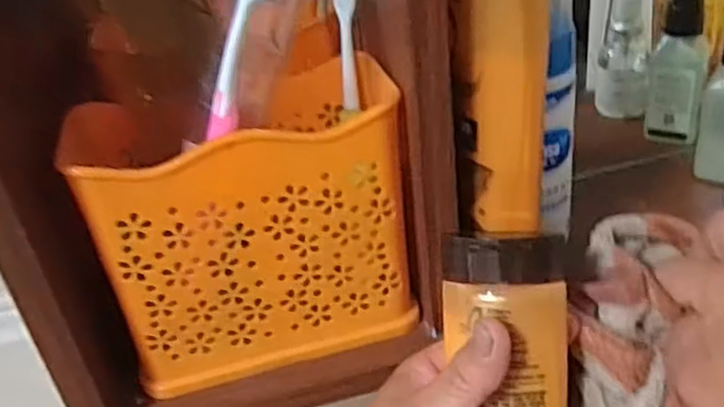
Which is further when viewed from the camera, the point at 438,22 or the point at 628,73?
the point at 628,73

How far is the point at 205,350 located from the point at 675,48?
1.085 feet

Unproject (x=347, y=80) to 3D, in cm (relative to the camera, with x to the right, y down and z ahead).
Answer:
(-0.7, -5.7, 33.8)

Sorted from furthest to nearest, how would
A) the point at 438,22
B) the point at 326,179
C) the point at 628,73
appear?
the point at 628,73 → the point at 326,179 → the point at 438,22

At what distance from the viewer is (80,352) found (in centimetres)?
29.1

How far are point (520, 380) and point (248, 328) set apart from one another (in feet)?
0.40

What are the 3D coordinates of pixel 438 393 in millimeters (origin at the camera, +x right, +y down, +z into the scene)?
(29, 73, 278)

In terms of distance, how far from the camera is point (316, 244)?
31.2 cm

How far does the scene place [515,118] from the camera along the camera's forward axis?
292mm

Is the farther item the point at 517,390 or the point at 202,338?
the point at 202,338

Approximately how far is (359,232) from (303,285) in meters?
0.04

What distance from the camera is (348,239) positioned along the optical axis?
315 mm

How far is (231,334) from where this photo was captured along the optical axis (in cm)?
32.6

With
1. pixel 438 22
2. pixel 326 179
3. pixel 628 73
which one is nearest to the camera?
pixel 438 22

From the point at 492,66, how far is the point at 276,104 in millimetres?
108

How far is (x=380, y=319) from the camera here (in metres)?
0.34

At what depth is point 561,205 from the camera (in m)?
0.38

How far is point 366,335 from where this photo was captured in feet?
1.13

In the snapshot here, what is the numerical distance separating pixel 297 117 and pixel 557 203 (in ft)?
0.46

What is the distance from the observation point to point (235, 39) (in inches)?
10.74

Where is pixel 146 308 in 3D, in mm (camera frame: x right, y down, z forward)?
(-89, 43, 305)

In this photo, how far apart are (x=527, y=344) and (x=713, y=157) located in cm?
20.8
